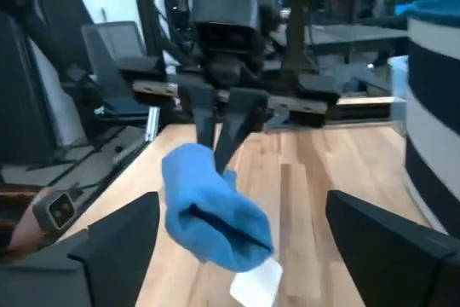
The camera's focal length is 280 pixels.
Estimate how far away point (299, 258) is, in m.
0.322
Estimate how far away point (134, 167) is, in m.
0.570
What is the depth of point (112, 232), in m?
0.070
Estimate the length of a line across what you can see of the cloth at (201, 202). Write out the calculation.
Physical size ≈ 9.0 cm
Endpoints: (167, 155), (250, 269)
Size in the image = √((250 − 167)² + (269 − 155)²) = 141 px
